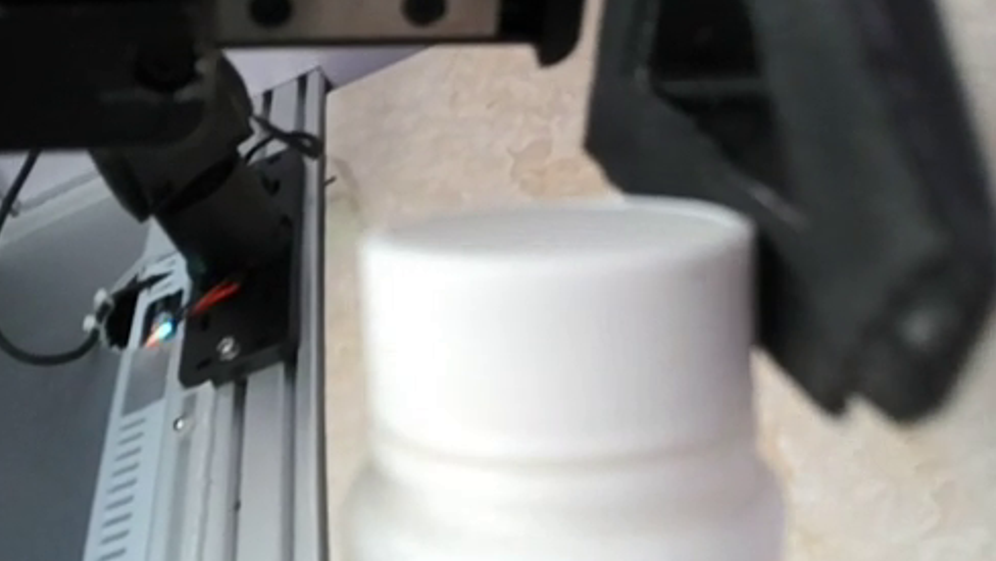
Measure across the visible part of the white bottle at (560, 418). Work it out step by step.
Real span ≈ 2.5 cm
Endpoints: (372, 418), (752, 418)
Apparent span = 752 − 372 = 380 px
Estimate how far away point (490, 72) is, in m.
0.692
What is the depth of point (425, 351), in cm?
6.2
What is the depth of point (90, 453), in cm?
51.9
